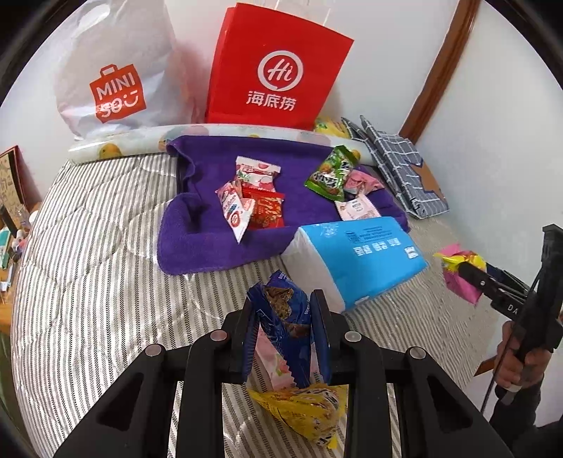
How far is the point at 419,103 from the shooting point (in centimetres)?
55.8

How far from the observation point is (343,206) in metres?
0.314

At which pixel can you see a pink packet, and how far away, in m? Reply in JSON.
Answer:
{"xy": [278, 366], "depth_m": 0.135}

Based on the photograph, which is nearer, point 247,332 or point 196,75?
point 247,332

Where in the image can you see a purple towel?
[211,233]

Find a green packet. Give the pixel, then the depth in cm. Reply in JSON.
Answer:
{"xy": [329, 174], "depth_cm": 29.9}

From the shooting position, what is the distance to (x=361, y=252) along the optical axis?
0.197 metres

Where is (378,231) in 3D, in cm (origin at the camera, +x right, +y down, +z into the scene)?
(10.5, -0.9, 22.9)

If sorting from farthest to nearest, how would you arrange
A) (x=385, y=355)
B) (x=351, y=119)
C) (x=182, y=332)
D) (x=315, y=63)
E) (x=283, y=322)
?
(x=351, y=119) > (x=315, y=63) > (x=182, y=332) > (x=283, y=322) > (x=385, y=355)

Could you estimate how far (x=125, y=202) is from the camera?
0.220 metres

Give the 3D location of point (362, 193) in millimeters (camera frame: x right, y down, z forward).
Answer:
(127, -77, 338)

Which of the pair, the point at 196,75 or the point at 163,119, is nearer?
the point at 163,119

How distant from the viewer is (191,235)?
179 mm

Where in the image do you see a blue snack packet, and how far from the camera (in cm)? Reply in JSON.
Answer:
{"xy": [282, 310], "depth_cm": 10.8}

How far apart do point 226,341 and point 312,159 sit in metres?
0.388

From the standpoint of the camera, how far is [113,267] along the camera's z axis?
167mm

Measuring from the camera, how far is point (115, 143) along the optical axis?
0.234 m

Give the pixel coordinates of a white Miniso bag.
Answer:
(116, 78)

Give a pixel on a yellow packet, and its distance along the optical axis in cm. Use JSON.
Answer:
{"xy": [306, 412], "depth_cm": 10.3}

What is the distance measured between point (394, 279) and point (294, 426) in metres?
0.162

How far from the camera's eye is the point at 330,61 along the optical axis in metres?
0.303

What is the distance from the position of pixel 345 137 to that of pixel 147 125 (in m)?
0.452
